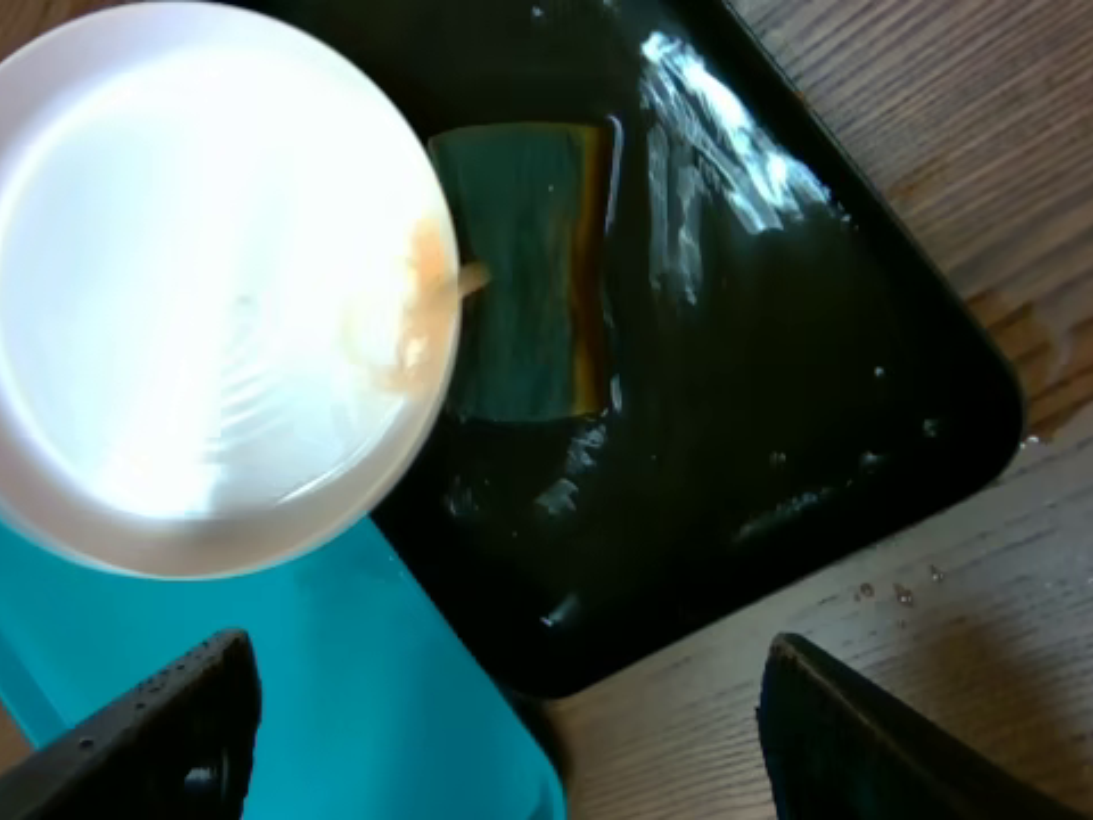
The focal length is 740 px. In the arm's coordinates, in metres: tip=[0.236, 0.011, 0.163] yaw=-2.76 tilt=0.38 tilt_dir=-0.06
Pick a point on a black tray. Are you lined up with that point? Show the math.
Black tray: pixel (763, 388)
Going straight down, the gripper lands at: (679, 385)
Error right in the image ≈ 0.027 m
Error up in the image ≈ 0.001 m
Image right, in the arm's axes = (cos(yaw), sin(yaw)) = (cos(-2.76), sin(-2.76)) = (-0.928, -0.372)
Image up, in the arm's axes = (-sin(yaw), cos(yaw)) = (0.372, -0.928)
Move = error right × image right + error up × image up = 0.027 × (-0.928, -0.372) + 0.001 × (0.372, -0.928) = (-0.025, -0.011) m
Goal = tip + move = (0.236, 0.011) + (-0.025, -0.011) = (0.211, 0.000) m
Length of the move = √((-0.025)² + (-0.011)²) = 0.027 m
Lined up (within 0.02 m)? 0.027 ≥ 0.02, so no
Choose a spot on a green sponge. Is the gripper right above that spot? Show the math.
Green sponge: pixel (524, 274)
Going straight down, the gripper lands at: (679, 385)
Error right in the image ≈ -0.047 m
Error up in the image ≈ 0.037 m
Image right, in the arm's axes = (cos(yaw), sin(yaw)) = (cos(-2.76), sin(-2.76)) = (-0.928, -0.372)
Image up, in the arm's axes = (-sin(yaw), cos(yaw)) = (0.372, -0.928)
Move = error right × image right + error up × image up = -0.047 × (-0.928, -0.372) + 0.037 × (0.372, -0.928) = (0.057, -0.017) m
Goal = tip + move = (0.236, 0.011) + (0.057, -0.017) = (0.293, -0.006) m
Length of the move = √(0.057² + (-0.017)²) = 0.059 m
Lined up (within 0.02 m)? 0.059 ≥ 0.02, so no
